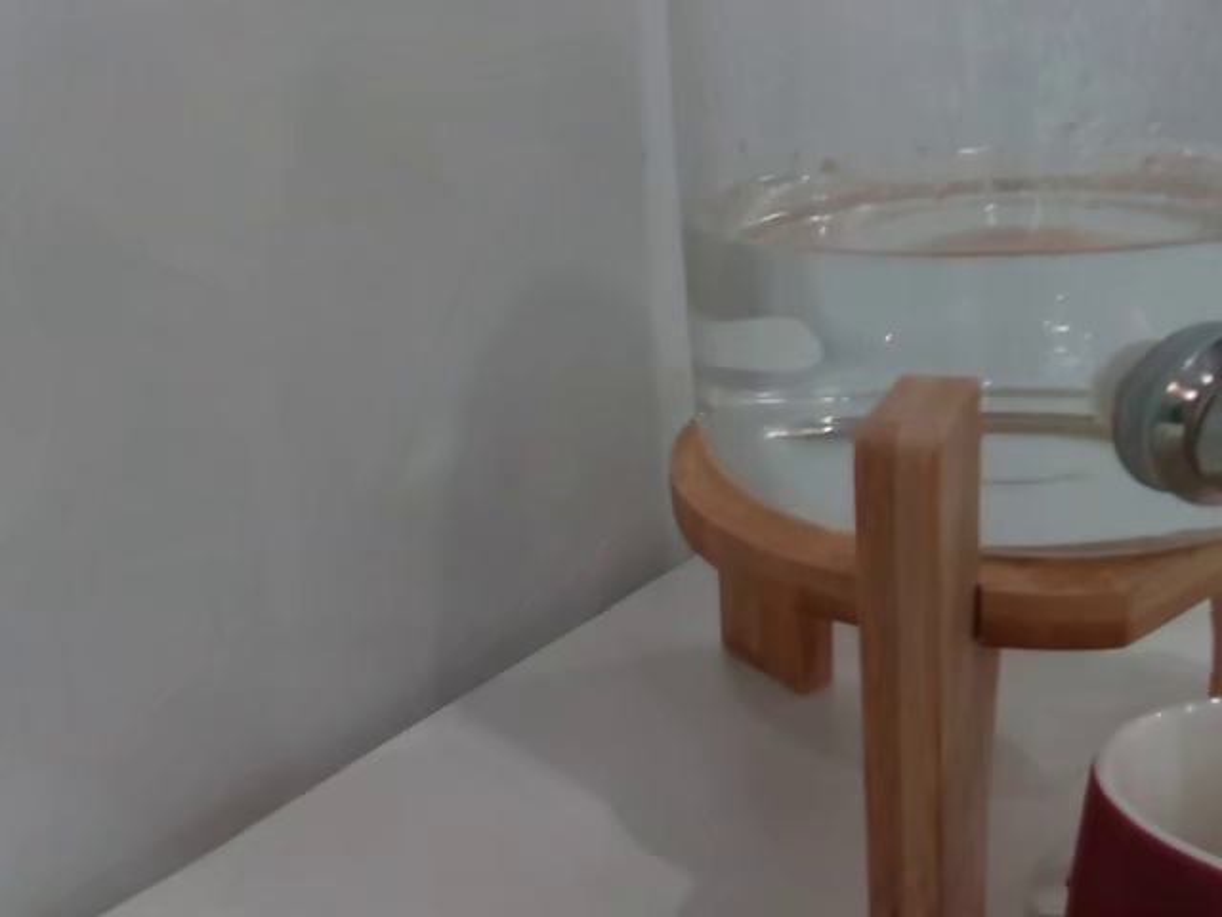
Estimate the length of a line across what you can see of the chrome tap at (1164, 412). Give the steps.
Real span ≈ 2.7 cm
Edges: (1164, 337), (1164, 491)
Span in the image = 491 − 337 = 154 px
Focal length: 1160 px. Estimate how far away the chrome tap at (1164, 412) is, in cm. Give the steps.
Distance from the camera = focal length × real span / span in the image = 1160 × 2.7 / 154 = 20.3 cm
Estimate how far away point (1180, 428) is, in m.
0.201
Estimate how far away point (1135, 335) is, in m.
0.208
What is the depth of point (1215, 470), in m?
0.202
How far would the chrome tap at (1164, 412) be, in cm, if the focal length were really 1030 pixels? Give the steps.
Distance from the camera = focal length × real span / span in the image = 1030 × 2.7 / 154 = 18.1 cm
